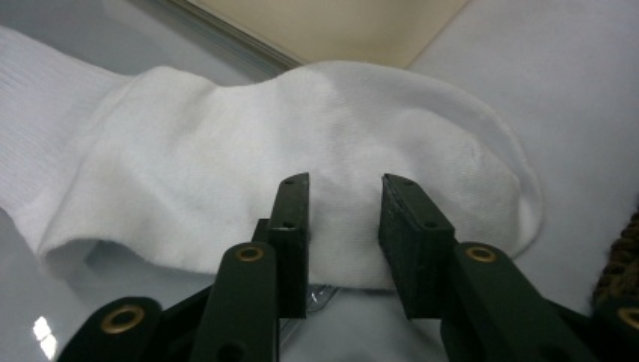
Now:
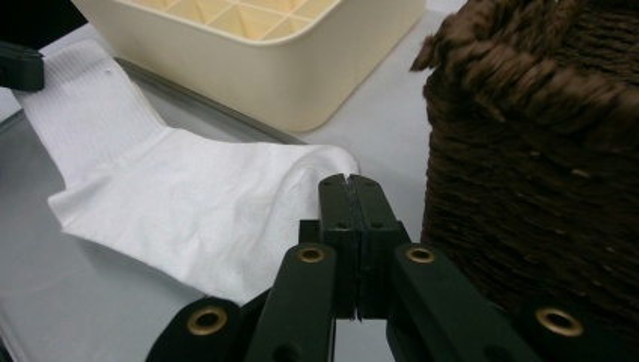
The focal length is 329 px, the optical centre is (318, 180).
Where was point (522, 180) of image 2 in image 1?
moved
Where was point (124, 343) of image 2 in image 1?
out of view
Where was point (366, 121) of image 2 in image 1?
[466, 77]
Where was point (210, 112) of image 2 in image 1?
[215, 36]
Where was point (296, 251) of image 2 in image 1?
on the gripper
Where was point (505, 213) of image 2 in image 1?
out of view
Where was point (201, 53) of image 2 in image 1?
out of view
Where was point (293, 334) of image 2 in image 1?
on the gripper
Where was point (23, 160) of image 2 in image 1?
out of view
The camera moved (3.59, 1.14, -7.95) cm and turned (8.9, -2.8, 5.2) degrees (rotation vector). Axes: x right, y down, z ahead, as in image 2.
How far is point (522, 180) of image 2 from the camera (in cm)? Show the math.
In image 1: it moved, so can't triangulate
Depth ≈ 8.3 cm
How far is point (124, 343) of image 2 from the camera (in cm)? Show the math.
In image 1: out of view, so can't triangulate
Depth ≈ 16.6 cm
